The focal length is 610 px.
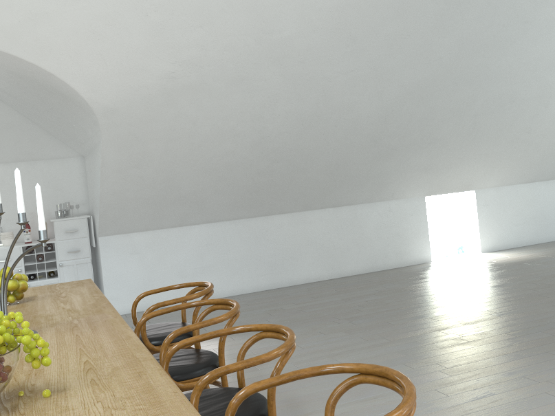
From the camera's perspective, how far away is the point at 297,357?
181 inches

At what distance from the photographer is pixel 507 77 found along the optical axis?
6.76m

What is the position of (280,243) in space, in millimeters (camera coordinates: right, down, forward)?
(41, 436, 7639)

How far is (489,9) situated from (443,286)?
9.50ft

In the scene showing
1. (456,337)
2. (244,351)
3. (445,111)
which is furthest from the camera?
(445,111)

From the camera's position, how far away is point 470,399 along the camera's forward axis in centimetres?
348

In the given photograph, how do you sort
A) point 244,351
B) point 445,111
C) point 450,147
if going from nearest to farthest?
point 244,351 → point 445,111 → point 450,147

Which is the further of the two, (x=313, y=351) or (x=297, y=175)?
(x=297, y=175)

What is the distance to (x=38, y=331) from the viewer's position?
8.39 ft

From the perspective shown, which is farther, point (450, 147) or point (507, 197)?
point (507, 197)

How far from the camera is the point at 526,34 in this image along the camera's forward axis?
625 cm

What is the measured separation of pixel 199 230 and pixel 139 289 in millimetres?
983

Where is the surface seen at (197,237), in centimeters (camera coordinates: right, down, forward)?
(-96, 35, 723)

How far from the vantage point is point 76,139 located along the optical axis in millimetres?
6486

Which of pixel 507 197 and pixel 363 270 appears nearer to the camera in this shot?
pixel 363 270

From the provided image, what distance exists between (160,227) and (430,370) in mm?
3912

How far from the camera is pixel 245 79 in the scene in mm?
5498

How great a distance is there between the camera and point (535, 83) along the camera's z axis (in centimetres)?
703

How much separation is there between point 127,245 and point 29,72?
255 cm

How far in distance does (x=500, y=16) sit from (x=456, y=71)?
70cm

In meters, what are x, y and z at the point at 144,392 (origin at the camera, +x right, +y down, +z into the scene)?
(-0.36, 0.50, 1.65)

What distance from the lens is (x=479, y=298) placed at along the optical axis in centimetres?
599

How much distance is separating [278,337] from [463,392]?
160 centimetres
